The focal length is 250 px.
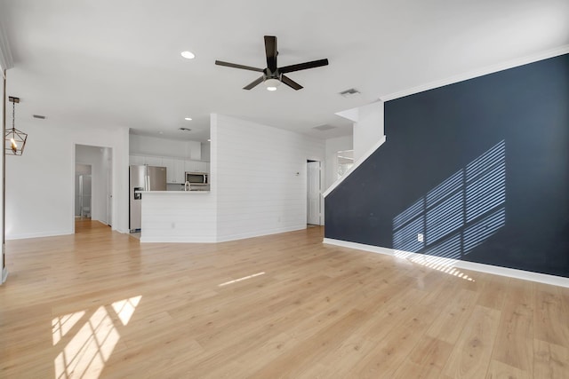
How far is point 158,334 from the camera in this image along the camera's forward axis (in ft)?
6.61

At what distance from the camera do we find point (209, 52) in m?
3.05

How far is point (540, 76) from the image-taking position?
318cm

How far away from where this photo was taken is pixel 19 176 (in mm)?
5926

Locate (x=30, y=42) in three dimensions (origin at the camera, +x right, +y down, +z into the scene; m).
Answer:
(-2.85, -1.66, 2.81)

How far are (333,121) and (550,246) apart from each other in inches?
168

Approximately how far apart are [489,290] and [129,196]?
7.68 metres

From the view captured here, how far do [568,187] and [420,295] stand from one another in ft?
7.38

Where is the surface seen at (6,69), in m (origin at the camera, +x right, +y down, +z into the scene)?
(-3.57, -1.54, 3.22)

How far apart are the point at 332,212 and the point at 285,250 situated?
1.37 m

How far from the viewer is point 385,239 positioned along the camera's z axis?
4531 millimetres

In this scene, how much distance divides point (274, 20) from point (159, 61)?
1.70m

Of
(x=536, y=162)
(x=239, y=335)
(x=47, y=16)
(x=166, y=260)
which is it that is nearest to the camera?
(x=239, y=335)

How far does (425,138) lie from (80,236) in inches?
310

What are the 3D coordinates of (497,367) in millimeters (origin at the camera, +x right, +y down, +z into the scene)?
(1404, 1178, 1652)

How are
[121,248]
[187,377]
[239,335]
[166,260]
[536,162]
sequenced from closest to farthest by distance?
[187,377], [239,335], [536,162], [166,260], [121,248]

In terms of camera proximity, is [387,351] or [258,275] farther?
[258,275]

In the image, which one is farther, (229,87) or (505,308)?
(229,87)

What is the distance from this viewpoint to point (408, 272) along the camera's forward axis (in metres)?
3.51

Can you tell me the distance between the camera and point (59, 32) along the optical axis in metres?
2.65

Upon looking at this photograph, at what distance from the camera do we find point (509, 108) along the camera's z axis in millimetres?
3371

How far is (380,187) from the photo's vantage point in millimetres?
4617

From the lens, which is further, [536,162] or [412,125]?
[412,125]
